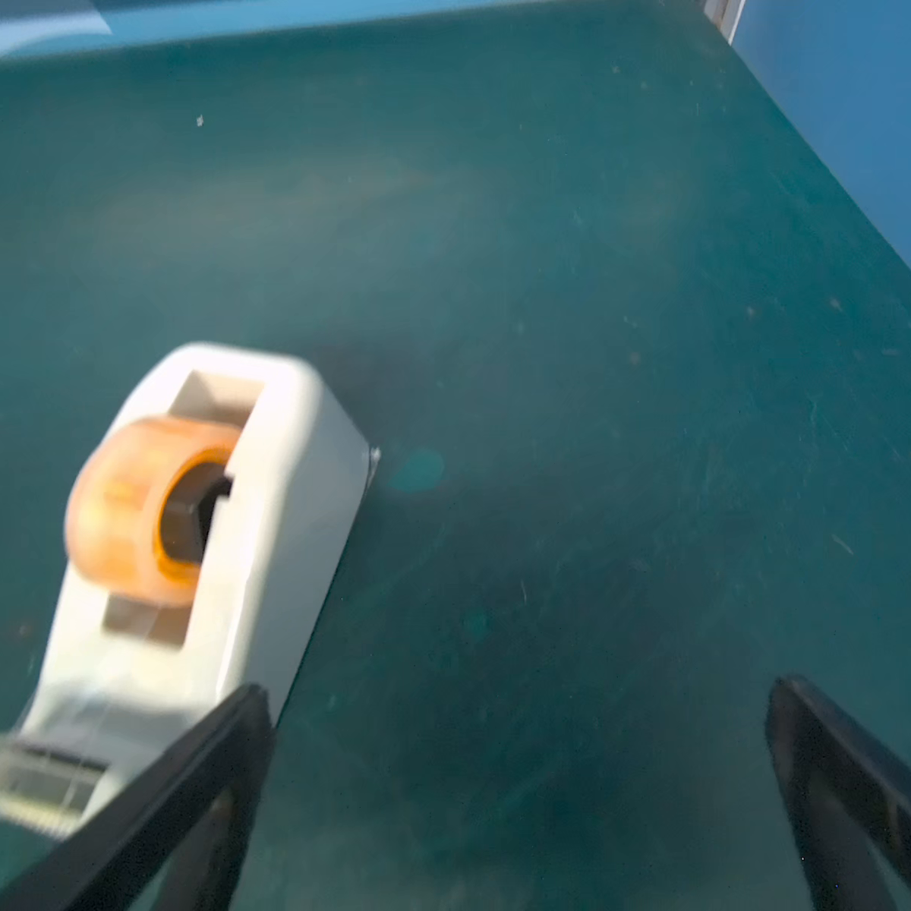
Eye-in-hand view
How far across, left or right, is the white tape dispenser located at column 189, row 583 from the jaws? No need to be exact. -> left 8 cm
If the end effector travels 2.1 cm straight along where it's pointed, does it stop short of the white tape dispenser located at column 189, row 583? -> yes
